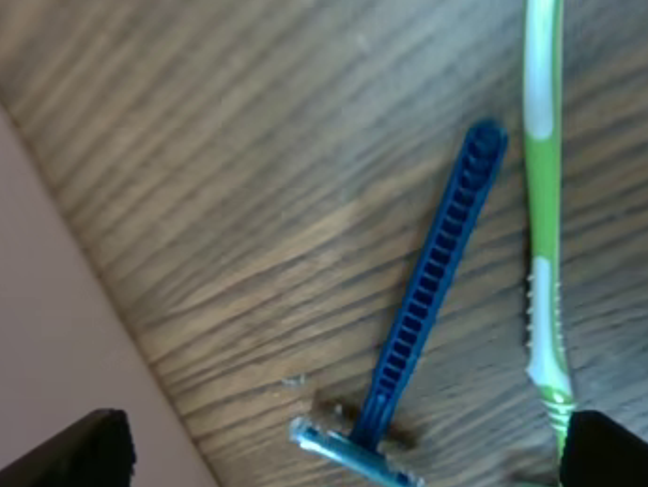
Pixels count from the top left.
Query: Say the depth of the spot at pixel <241, 377>. Answer in a sentence.
Result: The camera is 21.2 cm from the spot at pixel <241, 377>.
Query: Work out how far the spot at pixel <130, 388> is from the camera's viewpoint. Answer in a sentence.
Result: The camera is 21.2 cm from the spot at pixel <130, 388>.
Query: From the camera's point of view, which is nearer: the spot at pixel <4, 384> or the spot at pixel <102, 356>? Tell me briefly.
Result: Going with the spot at pixel <4, 384>.
Query: how far is it the spot at pixel <241, 377> to the spot at pixel <130, 388>
Tell me briefly.
Result: Approximately 3.8 cm.
Query: How far would I have to move to get from the spot at pixel <299, 279> to the spot at pixel <70, 205> in a straight line? Tell me briefly.
Result: Approximately 8.8 cm.
Query: The spot at pixel <4, 384> to the spot at pixel <102, 356>, how far? Tell me briefly.
Result: 3.7 cm
Query: Let me know the depth of the spot at pixel <70, 205>. Tell me briefly.
Result: 21.7 cm, roughly.
